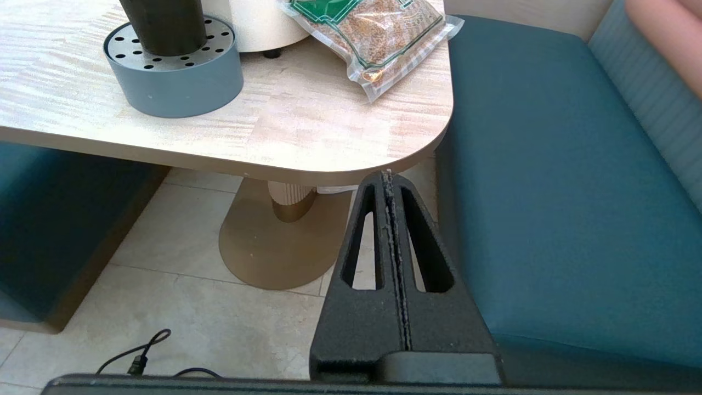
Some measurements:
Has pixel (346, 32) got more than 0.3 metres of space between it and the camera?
Yes.
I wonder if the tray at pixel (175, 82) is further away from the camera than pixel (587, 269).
No.
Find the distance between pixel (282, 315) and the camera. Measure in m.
0.954
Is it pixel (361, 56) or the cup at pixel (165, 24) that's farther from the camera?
pixel (361, 56)
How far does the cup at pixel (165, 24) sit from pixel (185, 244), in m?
0.877
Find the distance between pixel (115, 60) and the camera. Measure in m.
0.307
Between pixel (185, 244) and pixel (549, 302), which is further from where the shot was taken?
pixel (185, 244)
